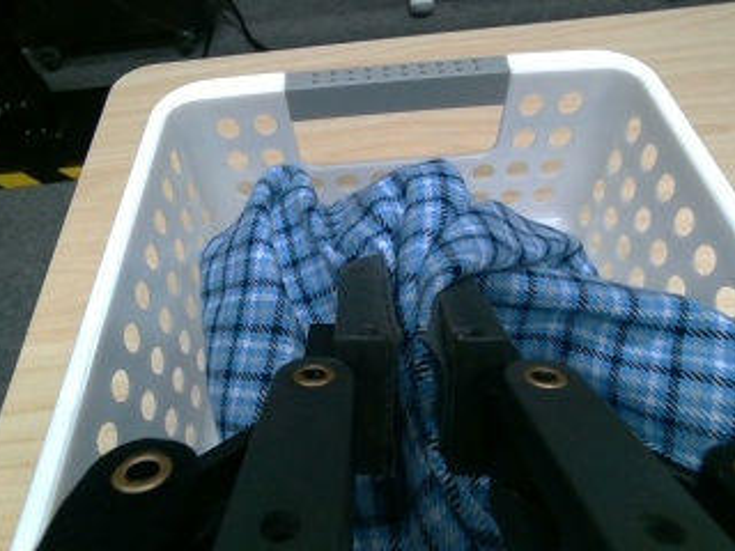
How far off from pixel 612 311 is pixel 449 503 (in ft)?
0.164

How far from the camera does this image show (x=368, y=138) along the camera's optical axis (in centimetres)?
27.0

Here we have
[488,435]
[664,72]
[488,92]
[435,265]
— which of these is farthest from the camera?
[664,72]

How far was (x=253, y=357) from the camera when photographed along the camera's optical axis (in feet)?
0.345

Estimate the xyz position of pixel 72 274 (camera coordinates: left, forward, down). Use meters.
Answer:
(0.139, 0.230, 0.000)

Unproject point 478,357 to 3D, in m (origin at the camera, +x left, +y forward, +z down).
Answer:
(-0.017, 0.078, 0.013)

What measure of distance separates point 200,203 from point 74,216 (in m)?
0.097

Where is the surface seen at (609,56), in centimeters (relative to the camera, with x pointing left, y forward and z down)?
(-8.5, 17.5, -7.7)

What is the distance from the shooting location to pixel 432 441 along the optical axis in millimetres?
86

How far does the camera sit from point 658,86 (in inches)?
6.47

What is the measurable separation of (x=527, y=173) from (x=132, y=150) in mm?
213

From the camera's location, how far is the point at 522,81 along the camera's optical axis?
177 mm

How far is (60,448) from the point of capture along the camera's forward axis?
0.348 ft

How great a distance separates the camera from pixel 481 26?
4.820ft

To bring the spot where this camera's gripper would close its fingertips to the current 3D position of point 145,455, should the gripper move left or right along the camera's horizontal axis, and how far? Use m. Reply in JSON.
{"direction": "left", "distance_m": 0.034}

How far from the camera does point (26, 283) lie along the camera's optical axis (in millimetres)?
1007

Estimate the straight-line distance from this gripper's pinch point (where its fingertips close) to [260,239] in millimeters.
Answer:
41

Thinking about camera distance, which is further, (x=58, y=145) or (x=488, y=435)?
(x=58, y=145)

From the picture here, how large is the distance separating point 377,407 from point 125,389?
0.085 metres

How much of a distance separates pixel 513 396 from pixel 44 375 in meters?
0.203

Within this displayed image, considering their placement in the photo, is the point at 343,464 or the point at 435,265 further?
the point at 435,265

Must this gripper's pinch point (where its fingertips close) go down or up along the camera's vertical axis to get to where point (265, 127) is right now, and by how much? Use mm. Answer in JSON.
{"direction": "up", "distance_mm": 63}

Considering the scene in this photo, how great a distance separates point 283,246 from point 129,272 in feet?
0.154

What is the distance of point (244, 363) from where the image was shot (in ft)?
0.344

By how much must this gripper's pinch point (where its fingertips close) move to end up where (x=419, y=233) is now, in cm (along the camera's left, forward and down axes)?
(-0.4, 0.1, -1.7)

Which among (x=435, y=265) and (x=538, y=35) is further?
(x=538, y=35)

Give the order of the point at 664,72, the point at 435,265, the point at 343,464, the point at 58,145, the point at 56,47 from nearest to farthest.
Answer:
1. the point at 343,464
2. the point at 435,265
3. the point at 664,72
4. the point at 58,145
5. the point at 56,47
